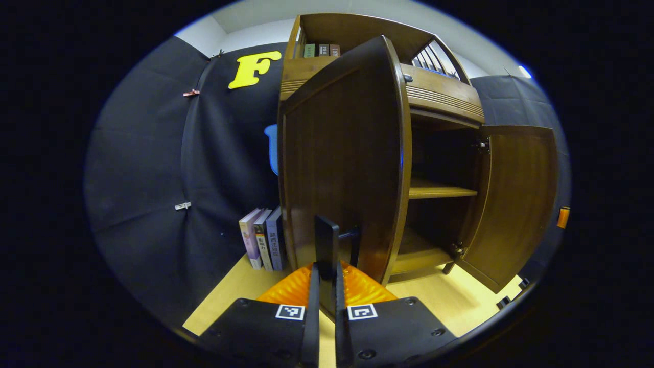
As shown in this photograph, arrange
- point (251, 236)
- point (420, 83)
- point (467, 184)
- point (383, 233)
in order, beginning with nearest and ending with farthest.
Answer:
point (383, 233)
point (420, 83)
point (467, 184)
point (251, 236)

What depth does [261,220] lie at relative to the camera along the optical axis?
1.687ft

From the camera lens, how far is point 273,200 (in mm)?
784

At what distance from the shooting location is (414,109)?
0.297 metres

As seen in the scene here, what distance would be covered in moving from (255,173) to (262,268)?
499mm

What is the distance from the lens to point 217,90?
61.6 cm

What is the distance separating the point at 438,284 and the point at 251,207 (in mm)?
926

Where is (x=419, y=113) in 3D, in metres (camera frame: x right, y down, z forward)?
(0.215, -0.196, 0.300)

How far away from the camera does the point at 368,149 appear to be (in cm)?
12.7

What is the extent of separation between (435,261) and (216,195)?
1043mm

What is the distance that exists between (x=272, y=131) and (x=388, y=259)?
2.483 feet

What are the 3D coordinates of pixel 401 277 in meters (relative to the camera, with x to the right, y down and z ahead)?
(0.268, 0.366, 0.459)

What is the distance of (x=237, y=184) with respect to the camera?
0.748 meters

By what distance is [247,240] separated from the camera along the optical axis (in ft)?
1.641

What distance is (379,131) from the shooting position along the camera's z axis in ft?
0.374

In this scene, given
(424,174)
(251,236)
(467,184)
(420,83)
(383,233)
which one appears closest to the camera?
(383,233)

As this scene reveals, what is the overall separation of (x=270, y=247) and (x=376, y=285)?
524mm

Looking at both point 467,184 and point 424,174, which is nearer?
point 467,184

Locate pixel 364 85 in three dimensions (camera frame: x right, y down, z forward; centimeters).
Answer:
(3.3, -10.2, 11.5)

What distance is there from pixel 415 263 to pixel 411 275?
0.306 feet

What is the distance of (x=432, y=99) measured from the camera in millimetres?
278

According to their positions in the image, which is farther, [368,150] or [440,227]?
[440,227]

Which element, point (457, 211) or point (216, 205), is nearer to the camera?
point (457, 211)
